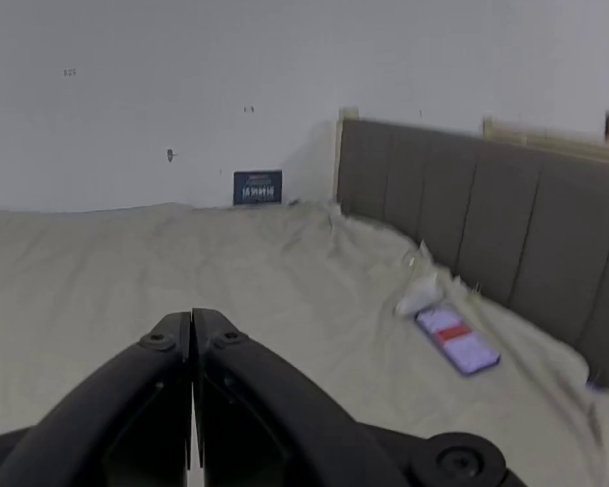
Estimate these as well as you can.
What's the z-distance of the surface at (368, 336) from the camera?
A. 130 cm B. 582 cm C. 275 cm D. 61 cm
D
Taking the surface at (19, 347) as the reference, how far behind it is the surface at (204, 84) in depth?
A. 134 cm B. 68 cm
B
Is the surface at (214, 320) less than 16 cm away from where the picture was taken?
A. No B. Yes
B
